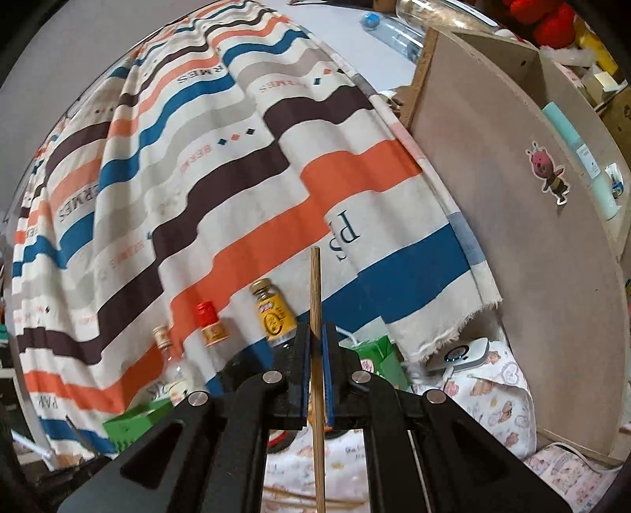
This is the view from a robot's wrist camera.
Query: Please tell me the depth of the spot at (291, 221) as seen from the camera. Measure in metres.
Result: 0.355 m
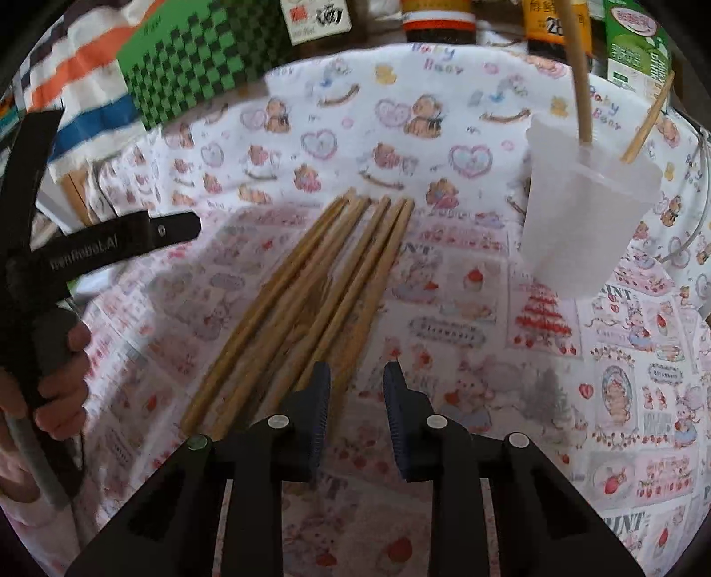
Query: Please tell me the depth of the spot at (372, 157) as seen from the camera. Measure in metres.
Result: 0.212 m
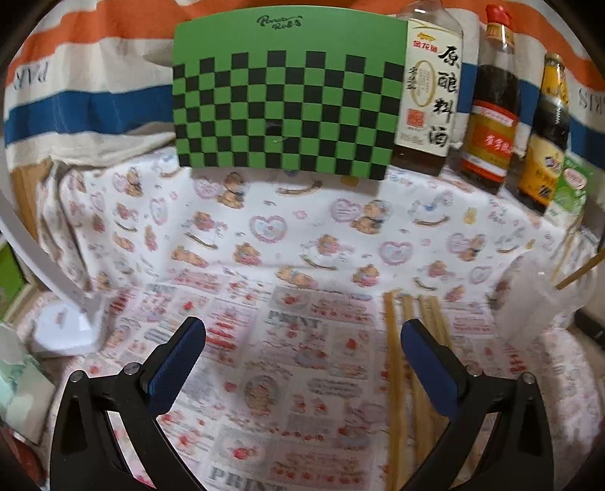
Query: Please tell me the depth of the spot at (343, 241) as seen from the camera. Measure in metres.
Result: 0.226 m
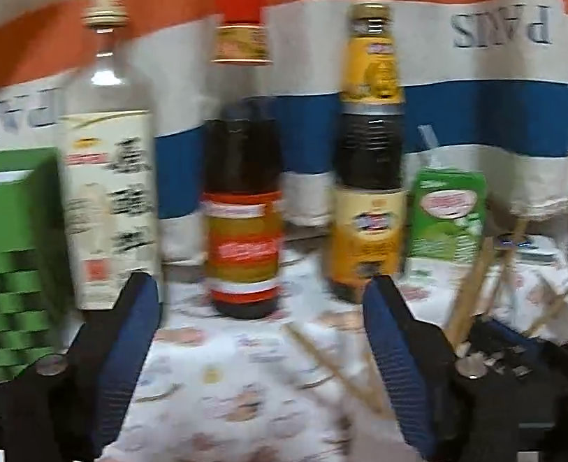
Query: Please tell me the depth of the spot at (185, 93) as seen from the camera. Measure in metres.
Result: 0.295 m
